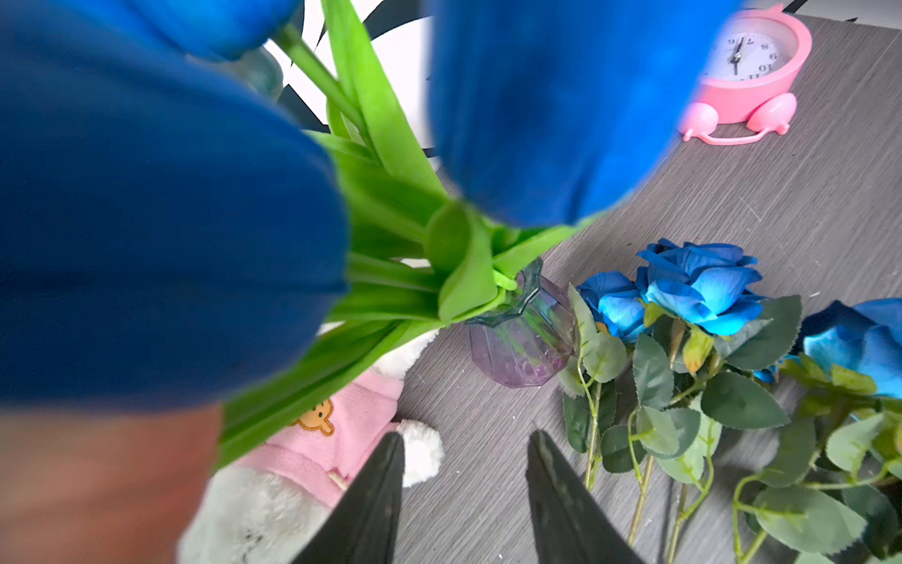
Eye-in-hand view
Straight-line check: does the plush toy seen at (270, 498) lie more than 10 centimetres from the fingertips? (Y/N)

Y

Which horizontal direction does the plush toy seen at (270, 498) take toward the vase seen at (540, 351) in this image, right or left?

right

